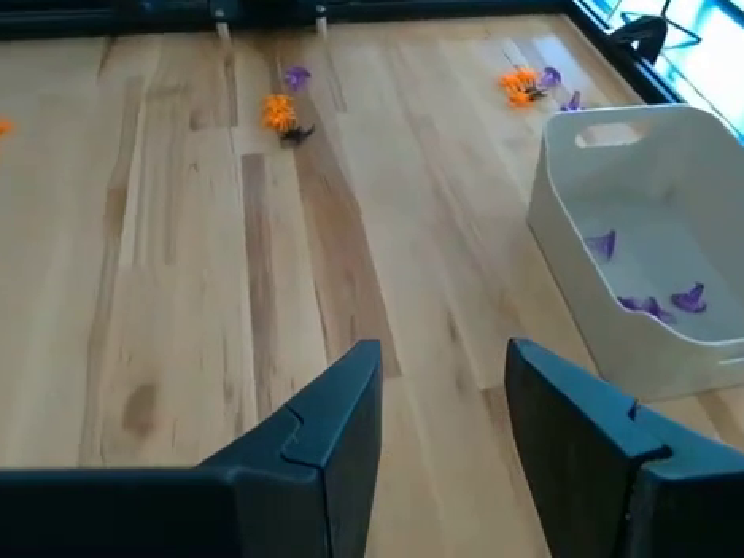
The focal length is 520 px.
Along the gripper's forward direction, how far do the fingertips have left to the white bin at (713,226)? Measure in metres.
0.275

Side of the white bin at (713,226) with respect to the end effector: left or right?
right

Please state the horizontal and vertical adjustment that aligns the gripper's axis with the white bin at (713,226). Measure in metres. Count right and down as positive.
0.221, 0.048

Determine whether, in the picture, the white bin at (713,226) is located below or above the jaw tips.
above

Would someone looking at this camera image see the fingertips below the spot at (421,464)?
no

